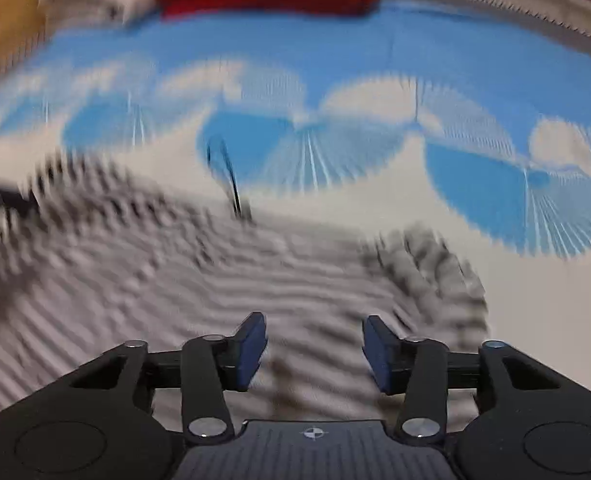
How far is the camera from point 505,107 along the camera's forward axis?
0.450m

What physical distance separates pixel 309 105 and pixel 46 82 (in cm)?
67.7

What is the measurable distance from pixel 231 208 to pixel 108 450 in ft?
1.022

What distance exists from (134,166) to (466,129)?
0.421m

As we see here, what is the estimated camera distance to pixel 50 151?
1.495 ft

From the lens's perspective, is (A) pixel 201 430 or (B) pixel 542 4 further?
(B) pixel 542 4

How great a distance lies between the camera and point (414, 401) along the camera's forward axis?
2.55 inches

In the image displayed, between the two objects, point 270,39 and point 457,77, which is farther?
point 270,39

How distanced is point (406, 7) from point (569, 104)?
1.662ft

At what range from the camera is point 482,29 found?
2.228 ft

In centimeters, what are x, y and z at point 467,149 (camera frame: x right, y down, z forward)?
(20.4, -10.8, 38.7)

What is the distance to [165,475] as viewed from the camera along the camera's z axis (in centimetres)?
4.5

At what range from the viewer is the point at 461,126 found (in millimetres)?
420

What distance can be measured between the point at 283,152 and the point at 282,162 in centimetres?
1.8

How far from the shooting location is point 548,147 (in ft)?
1.275

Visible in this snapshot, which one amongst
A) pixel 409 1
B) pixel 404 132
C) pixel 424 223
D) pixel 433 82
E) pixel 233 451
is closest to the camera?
pixel 233 451

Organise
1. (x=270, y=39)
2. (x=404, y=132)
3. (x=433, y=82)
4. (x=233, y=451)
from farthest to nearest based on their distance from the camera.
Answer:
(x=270, y=39) > (x=433, y=82) > (x=404, y=132) > (x=233, y=451)

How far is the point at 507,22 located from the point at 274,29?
64.7 cm

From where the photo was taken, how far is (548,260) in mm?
282

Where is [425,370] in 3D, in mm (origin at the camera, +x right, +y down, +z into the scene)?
(30, 31, 77)

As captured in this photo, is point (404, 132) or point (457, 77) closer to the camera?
point (404, 132)

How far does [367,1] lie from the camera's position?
0.710 m

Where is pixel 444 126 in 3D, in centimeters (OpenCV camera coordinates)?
(18.9, -14.7, 42.1)
